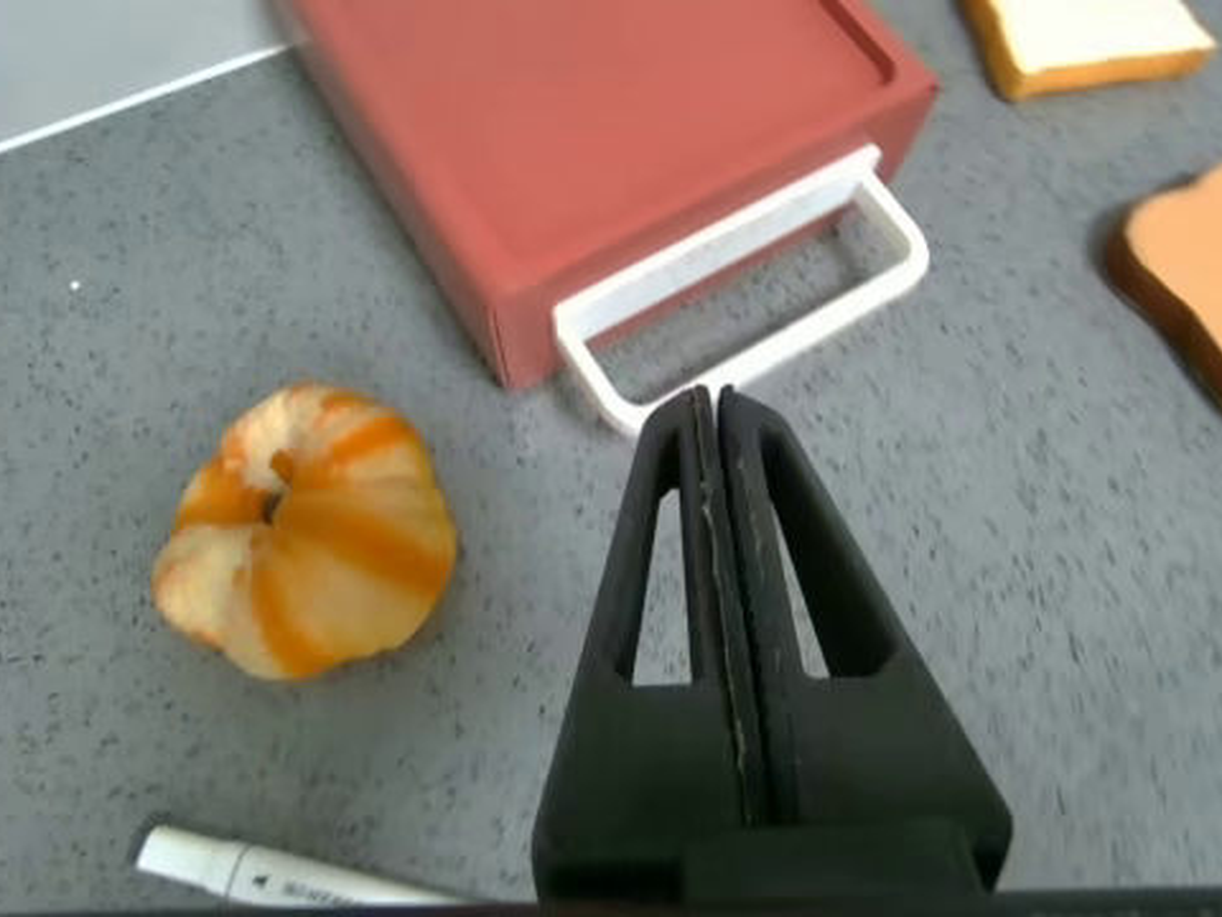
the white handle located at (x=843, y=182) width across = 2 inches.
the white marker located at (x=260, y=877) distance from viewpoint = 10 inches.
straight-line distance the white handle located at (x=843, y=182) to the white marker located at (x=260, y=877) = 13 inches.
